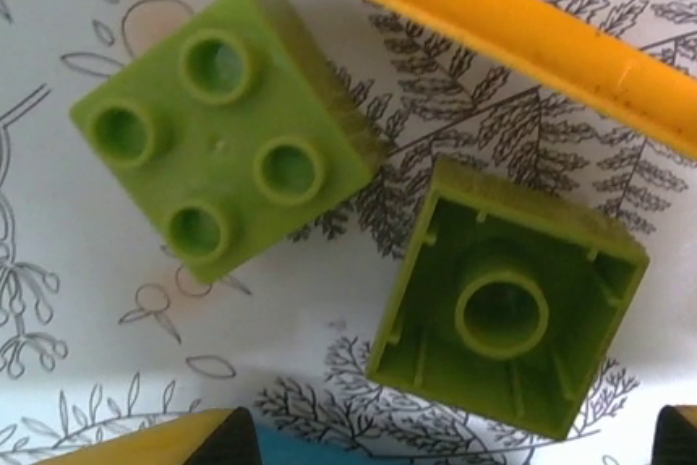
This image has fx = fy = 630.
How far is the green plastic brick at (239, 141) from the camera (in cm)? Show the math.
Real size ≈ 3.1 cm
Edge pixels: (165, 40), (301, 226)
Size in pixels = √((301 − 165)² + (226 − 40)²) = 230 px
Depth = focal length × real size ÷ size in pixels = 630 × 3.1 ÷ 230 = 8.5 cm
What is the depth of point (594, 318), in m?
0.093
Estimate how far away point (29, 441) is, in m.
0.125
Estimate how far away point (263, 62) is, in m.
0.083
